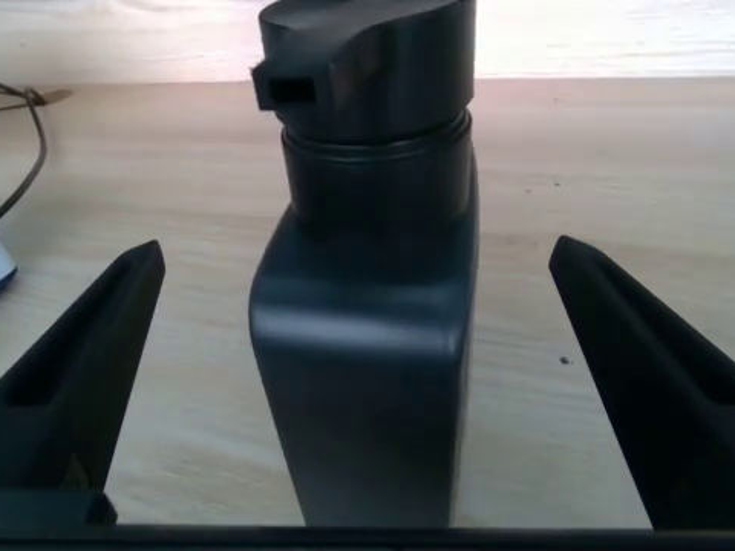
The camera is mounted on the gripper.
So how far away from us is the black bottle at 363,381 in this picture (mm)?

84

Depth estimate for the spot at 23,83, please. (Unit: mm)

562

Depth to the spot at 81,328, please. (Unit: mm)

86

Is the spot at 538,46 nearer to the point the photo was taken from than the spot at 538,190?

no

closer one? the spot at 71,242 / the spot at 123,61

spot at 71,242

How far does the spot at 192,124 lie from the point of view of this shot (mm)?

406

